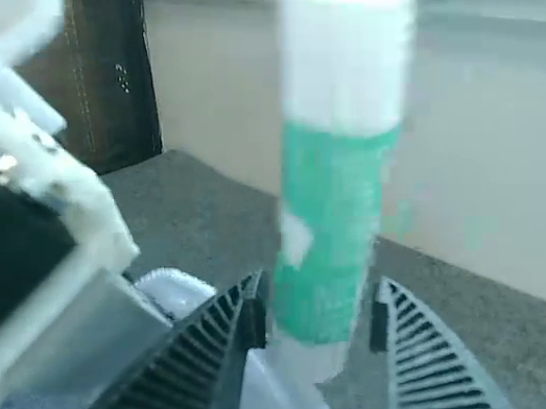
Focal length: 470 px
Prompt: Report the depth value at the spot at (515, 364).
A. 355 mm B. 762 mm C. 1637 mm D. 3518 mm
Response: A

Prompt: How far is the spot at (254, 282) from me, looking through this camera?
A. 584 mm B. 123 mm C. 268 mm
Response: B

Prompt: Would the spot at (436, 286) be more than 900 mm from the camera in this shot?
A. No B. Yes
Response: A

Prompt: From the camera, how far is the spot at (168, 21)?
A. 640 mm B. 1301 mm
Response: A

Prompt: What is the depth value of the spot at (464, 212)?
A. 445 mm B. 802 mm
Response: A

